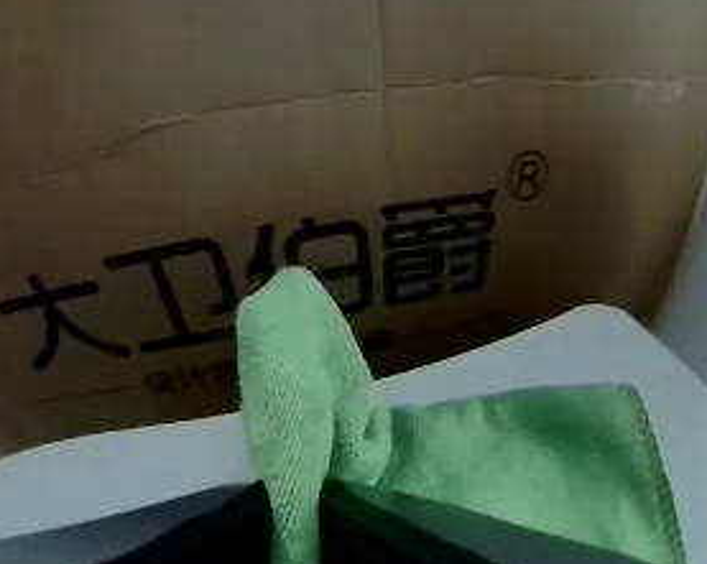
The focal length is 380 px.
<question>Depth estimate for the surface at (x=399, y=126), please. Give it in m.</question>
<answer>0.209 m</answer>
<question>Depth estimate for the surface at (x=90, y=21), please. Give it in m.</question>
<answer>0.135 m</answer>
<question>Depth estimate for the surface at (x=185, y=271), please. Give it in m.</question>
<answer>0.220 m</answer>
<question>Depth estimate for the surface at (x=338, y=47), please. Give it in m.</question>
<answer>0.177 m</answer>
